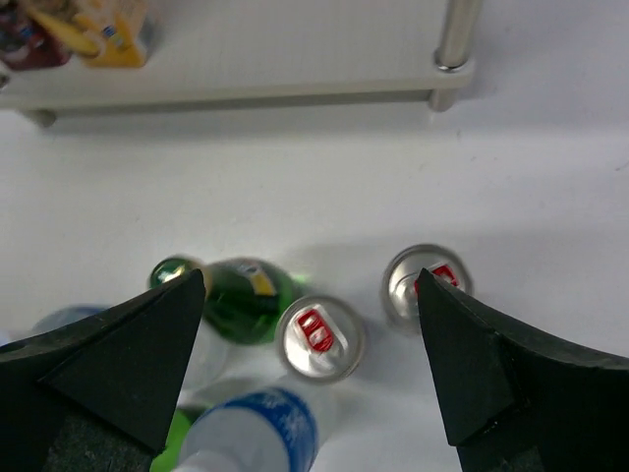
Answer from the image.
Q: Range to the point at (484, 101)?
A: The point at (484, 101) sits about 38.5cm away.
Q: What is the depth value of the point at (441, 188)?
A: That's 36.9cm.
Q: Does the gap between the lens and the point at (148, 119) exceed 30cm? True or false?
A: True.
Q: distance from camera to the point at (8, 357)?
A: Close to 6.7cm.
